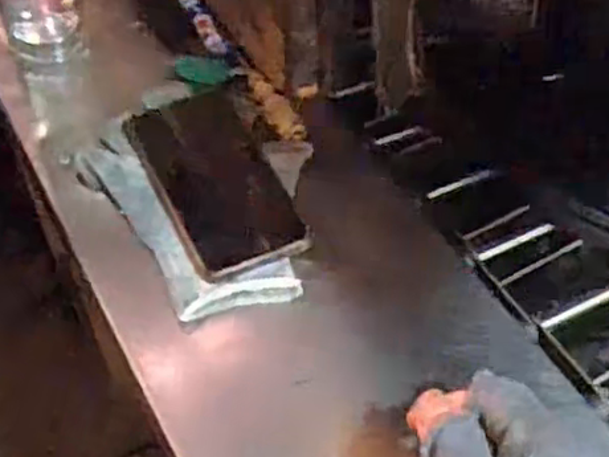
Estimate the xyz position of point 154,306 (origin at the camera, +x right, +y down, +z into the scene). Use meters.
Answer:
(-0.092, 0.048, 0.502)

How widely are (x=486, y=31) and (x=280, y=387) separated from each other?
12.09 inches

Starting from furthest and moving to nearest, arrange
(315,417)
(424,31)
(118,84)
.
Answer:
(118,84)
(424,31)
(315,417)

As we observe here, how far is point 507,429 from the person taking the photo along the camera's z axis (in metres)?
0.40

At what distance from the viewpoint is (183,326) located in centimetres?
49.6

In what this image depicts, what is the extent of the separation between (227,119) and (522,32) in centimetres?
22.8

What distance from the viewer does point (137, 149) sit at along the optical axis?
58.6cm

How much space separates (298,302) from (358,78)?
0.594 ft

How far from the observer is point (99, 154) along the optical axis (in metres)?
0.58

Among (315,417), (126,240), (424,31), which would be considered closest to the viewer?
(315,417)

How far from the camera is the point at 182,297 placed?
506 mm

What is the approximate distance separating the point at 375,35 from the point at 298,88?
7.3 cm

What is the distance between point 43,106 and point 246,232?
211mm

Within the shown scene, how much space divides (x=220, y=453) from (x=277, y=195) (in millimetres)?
182

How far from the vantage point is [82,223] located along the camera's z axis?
0.55 meters

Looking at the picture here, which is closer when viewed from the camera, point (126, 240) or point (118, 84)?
point (126, 240)

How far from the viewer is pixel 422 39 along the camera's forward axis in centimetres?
59.5

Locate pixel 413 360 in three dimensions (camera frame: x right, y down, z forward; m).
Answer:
(0.065, 0.080, 0.502)

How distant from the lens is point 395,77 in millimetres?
595

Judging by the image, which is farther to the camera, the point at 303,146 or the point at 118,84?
the point at 118,84

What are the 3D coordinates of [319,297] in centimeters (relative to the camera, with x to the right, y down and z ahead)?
(0.9, 4.3, 51.9)

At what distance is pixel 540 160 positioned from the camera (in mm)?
643
